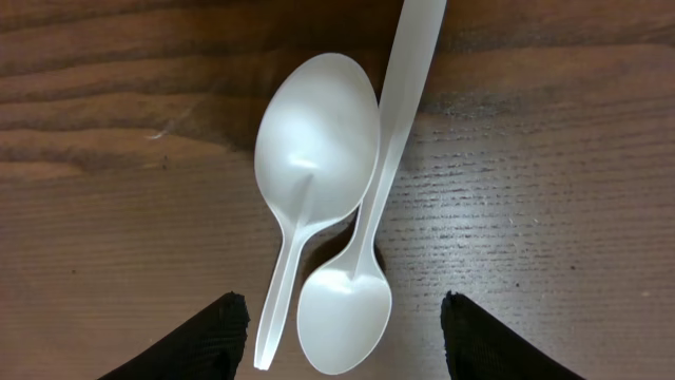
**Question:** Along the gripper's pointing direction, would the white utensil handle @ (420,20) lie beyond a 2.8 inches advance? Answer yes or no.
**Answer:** no

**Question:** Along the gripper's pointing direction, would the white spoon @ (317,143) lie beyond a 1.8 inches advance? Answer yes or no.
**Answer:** no

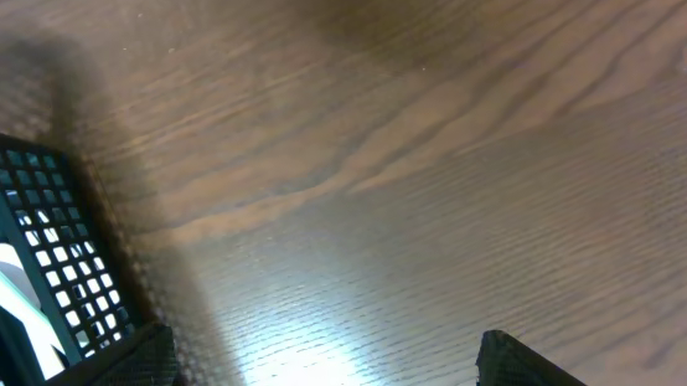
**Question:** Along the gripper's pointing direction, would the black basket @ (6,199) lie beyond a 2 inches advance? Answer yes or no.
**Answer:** yes

